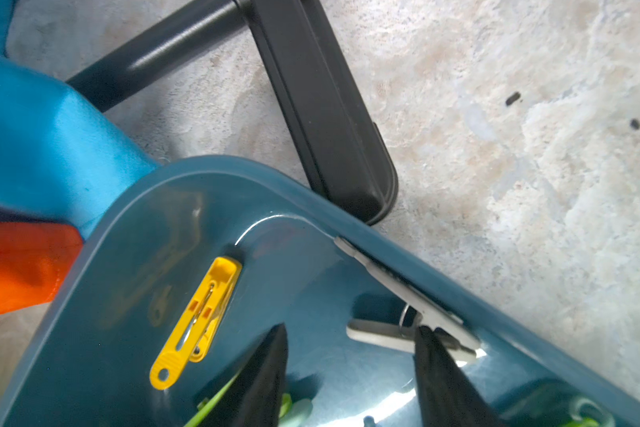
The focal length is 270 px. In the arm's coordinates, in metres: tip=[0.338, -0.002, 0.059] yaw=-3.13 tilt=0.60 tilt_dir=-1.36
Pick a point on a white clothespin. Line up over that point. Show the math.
White clothespin: at (382, 336)
Where the gripper would land: (368, 305)
Error right in the picture ≈ 0.008 m
Error up in the picture ≈ -0.008 m
Picture right, in the arm's axes = (cos(yaw), sin(yaw)) = (cos(-3.13), sin(-3.13)) = (-1.000, -0.012)
Picture up, in the arm's axes = (-sin(yaw), cos(yaw)) = (0.012, -1.000)
Move = error right × picture right + error up × picture up = 0.008 × (-1.000, -0.012) + (-0.008) × (0.012, -1.000) = (-0.008, 0.008) m
New position = tip + move = (0.338, -0.002) + (-0.008, 0.008) = (0.330, 0.006) m
Distance to move = √((-0.008)² + 0.008²) = 0.011 m
Lined up to begin with (within 0.02 m)? 0.011 < 0.02, so yes
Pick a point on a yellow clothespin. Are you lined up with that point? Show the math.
Yellow clothespin: at (194, 322)
Where the gripper would land: (368, 305)
Error right in the picture ≈ -0.084 m
Error up in the picture ≈ -0.005 m
Picture right, in the arm's axes = (cos(yaw), sin(yaw)) = (cos(-3.13), sin(-3.13)) = (-1.000, -0.012)
Picture up, in the arm's axes = (-sin(yaw), cos(yaw)) = (0.012, -1.000)
Move = error right × picture right + error up × picture up = -0.084 × (-1.000, -0.012) + (-0.005) × (0.012, -1.000) = (0.084, 0.006) m
New position = tip + move = (0.338, -0.002) + (0.084, 0.006) = (0.422, 0.004) m
Distance to move = √(0.084² + 0.006²) = 0.084 m
Lined up (within 0.02 m)? 0.084 ≥ 0.02, so no
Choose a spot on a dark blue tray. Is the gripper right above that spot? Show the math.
Dark blue tray: at (279, 182)
Where the gripper would land: (368, 305)
Error right in the picture ≈ -0.021 m
Error up in the picture ≈ 0.051 m
Picture right, in the arm's axes = (cos(yaw), sin(yaw)) = (cos(-3.13), sin(-3.13)) = (-1.000, -0.012)
Picture up, in the arm's axes = (-sin(yaw), cos(yaw)) = (0.012, -1.000)
Move = error right × picture right + error up × picture up = -0.021 × (-1.000, -0.012) + 0.051 × (0.012, -1.000) = (0.022, -0.051) m
New position = tip + move = (0.338, -0.002) + (0.022, -0.051) = (0.360, -0.053) m
Distance to move = √(0.022² + (-0.051)²) = 0.056 m
Lined up (within 0.02 m)? 0.056 ≥ 0.02, so no
